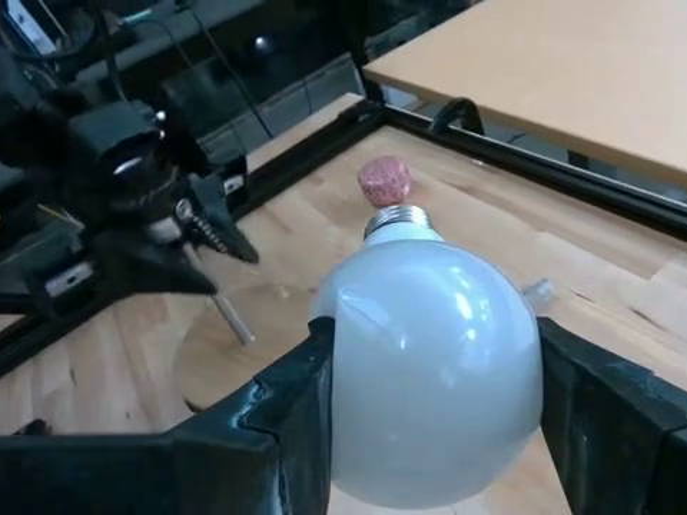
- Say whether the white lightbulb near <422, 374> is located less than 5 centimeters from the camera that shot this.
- no
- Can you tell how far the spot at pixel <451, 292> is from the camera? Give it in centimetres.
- approx. 9.8 centimeters
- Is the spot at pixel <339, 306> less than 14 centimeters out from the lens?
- yes
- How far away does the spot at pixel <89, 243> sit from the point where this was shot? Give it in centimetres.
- approx. 33.2 centimeters
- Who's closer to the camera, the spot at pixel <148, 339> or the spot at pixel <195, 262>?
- the spot at pixel <195, 262>
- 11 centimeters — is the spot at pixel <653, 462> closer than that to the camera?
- yes
